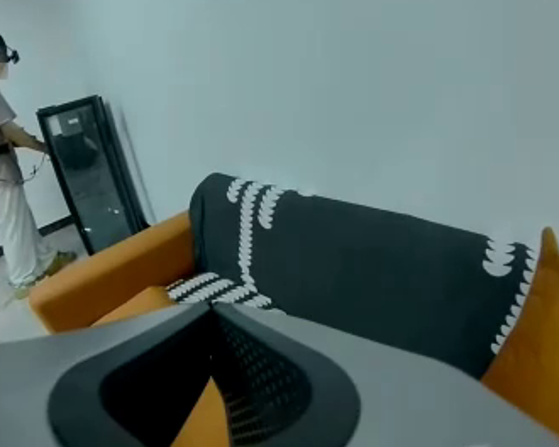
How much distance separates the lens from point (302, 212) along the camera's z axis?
568mm

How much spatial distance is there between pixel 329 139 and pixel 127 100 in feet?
3.423

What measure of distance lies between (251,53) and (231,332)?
593 millimetres

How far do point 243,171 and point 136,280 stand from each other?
18.32 inches

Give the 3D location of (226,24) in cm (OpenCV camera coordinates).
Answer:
(-10.8, -47.8, 50.0)

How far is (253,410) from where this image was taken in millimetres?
90

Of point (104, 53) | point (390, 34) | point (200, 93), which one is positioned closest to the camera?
point (390, 34)

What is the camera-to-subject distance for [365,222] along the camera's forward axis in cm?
49.1

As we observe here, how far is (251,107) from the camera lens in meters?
0.585

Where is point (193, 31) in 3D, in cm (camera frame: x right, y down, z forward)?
(-21.7, -53.6, 56.7)

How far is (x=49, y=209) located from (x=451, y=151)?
2.687 m

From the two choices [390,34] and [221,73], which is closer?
[390,34]

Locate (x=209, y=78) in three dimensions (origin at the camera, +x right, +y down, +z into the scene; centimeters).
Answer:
(-18.3, -40.3, 62.4)

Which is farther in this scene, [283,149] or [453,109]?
[283,149]

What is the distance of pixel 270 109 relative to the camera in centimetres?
55.6

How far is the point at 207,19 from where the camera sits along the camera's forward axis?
52.2cm

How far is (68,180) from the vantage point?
1120 millimetres

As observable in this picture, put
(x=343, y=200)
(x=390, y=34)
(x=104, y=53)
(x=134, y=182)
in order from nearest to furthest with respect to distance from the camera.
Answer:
1. (x=390, y=34)
2. (x=343, y=200)
3. (x=104, y=53)
4. (x=134, y=182)

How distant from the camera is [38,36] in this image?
112.5cm

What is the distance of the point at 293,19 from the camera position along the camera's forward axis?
409 millimetres

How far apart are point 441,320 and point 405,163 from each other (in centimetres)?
27.0

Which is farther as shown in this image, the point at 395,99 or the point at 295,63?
the point at 295,63

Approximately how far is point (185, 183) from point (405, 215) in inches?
31.77
